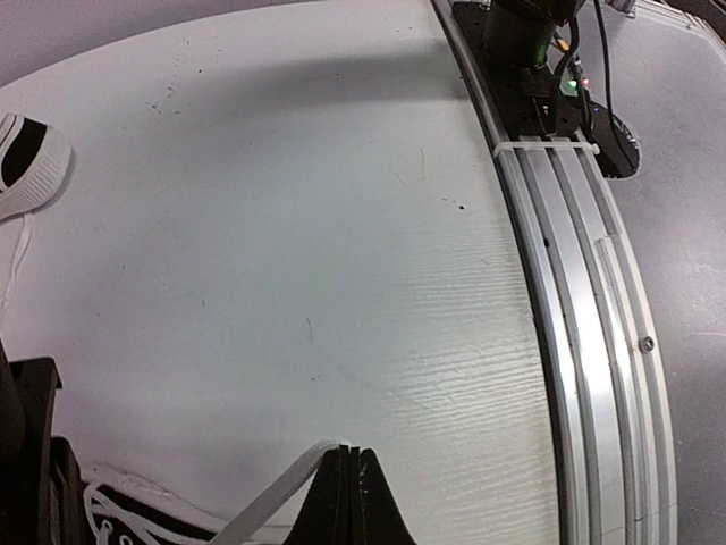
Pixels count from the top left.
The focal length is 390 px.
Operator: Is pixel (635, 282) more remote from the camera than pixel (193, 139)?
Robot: nope
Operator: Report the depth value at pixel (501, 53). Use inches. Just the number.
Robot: 11.6
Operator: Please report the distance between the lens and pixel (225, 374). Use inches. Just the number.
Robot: 9.0
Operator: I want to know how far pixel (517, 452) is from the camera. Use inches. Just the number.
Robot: 8.1
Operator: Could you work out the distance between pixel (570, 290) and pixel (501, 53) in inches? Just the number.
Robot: 8.5
